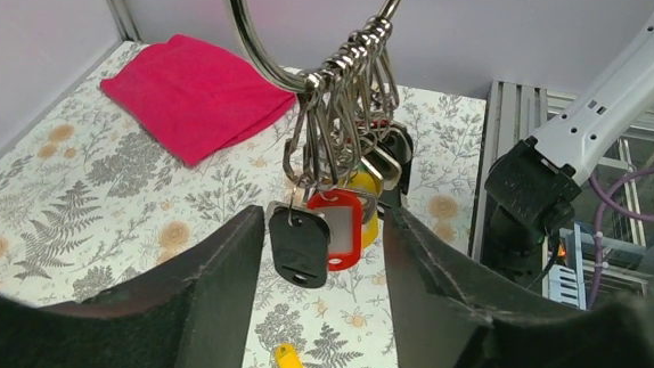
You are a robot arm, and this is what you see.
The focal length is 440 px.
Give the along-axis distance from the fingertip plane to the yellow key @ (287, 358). about 5.8 centimeters
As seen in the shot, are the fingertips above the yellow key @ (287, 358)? yes
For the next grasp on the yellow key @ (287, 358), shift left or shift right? left
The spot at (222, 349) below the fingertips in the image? yes
